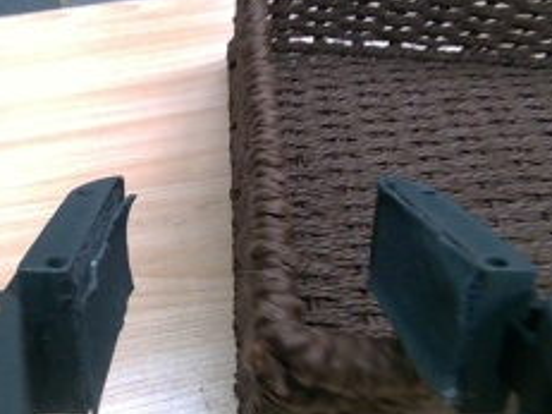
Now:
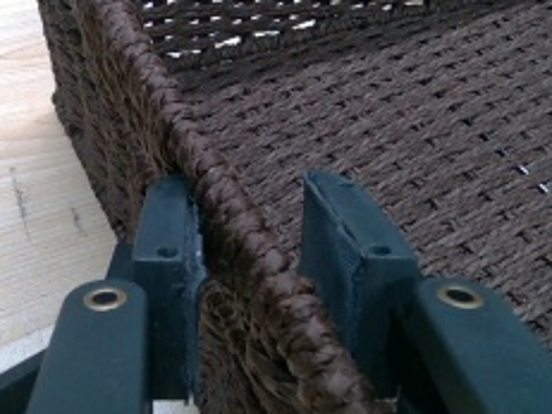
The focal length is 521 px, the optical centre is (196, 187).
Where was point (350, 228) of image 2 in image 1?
on the gripper
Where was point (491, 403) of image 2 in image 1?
on the gripper
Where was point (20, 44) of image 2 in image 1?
hidden
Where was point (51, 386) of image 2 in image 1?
on the gripper
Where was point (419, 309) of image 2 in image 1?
on the gripper
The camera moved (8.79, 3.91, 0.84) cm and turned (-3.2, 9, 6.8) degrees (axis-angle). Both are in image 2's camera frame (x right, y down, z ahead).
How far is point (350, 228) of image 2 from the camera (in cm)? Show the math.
Match in image 1: it moves with the camera, so can't triangulate
Depth by eye ≈ 8.2 cm
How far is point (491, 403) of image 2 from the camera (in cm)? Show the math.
Match in image 1: it moves with the camera, so can't triangulate
Depth by eye ≈ 5.3 cm
